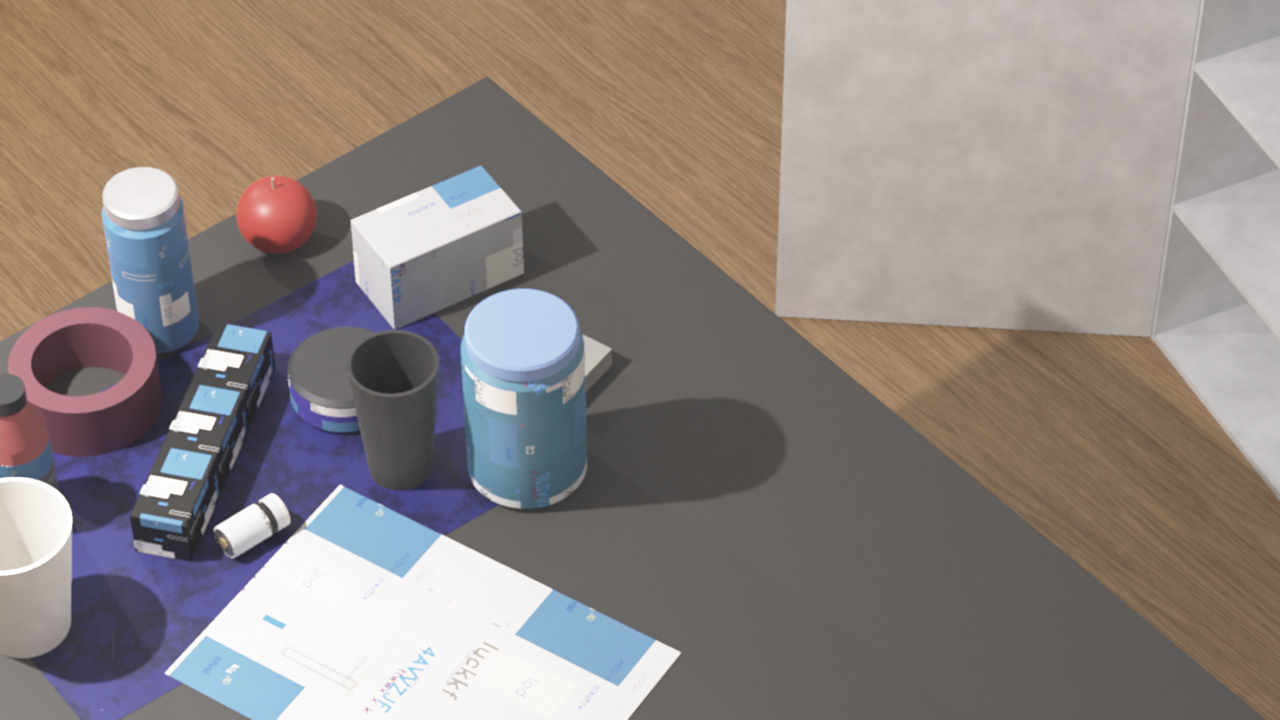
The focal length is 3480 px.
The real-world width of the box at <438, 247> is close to 0.3 ft.
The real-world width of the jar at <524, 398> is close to 0.3 ft.
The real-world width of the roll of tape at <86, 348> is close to 0.3 ft.
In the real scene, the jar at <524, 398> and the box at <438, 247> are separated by 0.8 ft, point to point.
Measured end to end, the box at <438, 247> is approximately 0.5 ft.
